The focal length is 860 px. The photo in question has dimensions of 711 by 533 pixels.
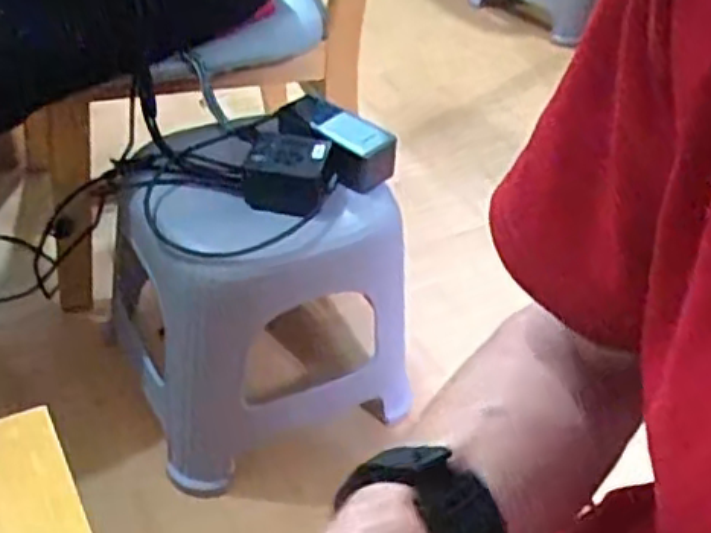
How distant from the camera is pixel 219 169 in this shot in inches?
34.95

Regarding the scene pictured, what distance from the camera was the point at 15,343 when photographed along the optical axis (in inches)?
44.89

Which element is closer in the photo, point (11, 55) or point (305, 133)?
point (305, 133)

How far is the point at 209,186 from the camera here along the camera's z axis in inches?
34.40

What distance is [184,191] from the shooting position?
0.865 m

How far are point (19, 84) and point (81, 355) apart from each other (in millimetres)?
386

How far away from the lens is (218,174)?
2.907 ft

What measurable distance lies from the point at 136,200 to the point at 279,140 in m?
0.161

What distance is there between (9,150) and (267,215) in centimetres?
56.9

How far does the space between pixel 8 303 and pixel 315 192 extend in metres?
0.496

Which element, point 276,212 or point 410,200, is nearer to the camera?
point 276,212

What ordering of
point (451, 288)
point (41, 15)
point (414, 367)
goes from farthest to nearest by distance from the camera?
1. point (451, 288)
2. point (414, 367)
3. point (41, 15)

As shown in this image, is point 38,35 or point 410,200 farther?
point 410,200

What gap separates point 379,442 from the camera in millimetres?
1051

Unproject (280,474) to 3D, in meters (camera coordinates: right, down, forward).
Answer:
(-0.086, 0.240, 0.988)

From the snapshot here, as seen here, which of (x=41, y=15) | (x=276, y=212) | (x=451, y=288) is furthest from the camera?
(x=451, y=288)

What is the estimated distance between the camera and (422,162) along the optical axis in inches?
57.12

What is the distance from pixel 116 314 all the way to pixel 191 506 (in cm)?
35.3

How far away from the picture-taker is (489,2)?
203.2 centimetres

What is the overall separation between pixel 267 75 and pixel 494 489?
0.816 m

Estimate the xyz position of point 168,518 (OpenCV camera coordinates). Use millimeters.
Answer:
(-205, 276, 933)

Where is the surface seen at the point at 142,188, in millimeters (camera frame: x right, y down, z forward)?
(-219, -81, 875)

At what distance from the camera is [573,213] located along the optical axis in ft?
1.074
